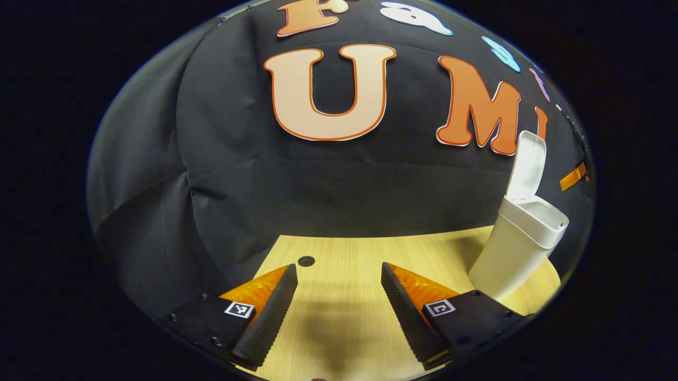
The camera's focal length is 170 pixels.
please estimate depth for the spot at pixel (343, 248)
57.2 cm
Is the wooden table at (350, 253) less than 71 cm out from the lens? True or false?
True
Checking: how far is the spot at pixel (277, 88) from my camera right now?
35.6 cm
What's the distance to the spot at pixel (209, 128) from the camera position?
34.0 cm
